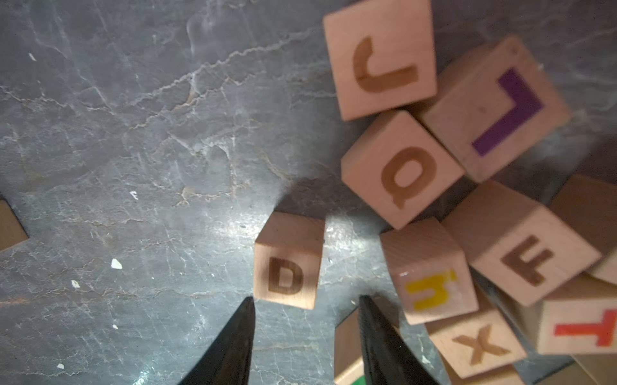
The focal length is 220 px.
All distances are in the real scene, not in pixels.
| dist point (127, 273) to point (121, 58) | 13cm |
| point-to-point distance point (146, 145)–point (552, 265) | 19cm |
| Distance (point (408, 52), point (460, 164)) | 4cm |
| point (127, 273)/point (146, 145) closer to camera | point (146, 145) |
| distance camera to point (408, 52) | 6cm |
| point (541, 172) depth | 10cm |
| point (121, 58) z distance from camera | 11cm |
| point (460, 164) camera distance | 7cm |
